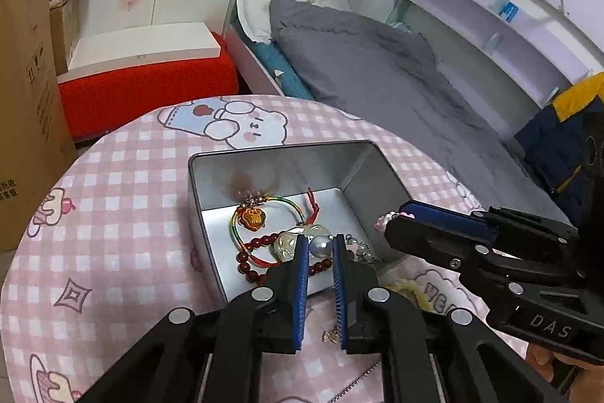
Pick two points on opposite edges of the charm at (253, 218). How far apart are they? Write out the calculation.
Real size ≈ 2.0 cm
Edge pixels: (240, 212), (264, 224)
Apparent size = √((264 − 240)² + (224 − 212)²) = 27 px
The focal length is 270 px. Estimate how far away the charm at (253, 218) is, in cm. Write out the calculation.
Depth = focal length × real size / apparent size = 270 × 2.0 / 27 = 20.0 cm
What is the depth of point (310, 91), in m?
0.870
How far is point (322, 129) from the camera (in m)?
0.306
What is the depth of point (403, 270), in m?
0.227
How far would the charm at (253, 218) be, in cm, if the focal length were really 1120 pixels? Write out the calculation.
Depth = focal length × real size / apparent size = 1120 × 2.0 / 27 = 83.0 cm
